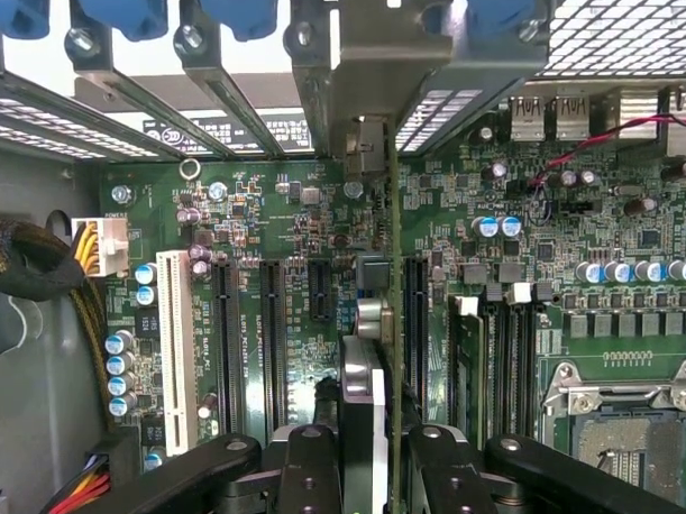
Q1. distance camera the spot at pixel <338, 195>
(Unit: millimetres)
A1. 190 mm

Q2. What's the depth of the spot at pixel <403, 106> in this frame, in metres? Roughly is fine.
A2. 0.11 m

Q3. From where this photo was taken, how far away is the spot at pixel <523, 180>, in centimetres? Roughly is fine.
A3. 17 cm

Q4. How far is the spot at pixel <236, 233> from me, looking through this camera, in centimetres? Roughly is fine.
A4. 19 cm

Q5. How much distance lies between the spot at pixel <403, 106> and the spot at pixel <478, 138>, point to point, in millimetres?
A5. 86 mm

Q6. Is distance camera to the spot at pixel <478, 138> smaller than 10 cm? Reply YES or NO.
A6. NO

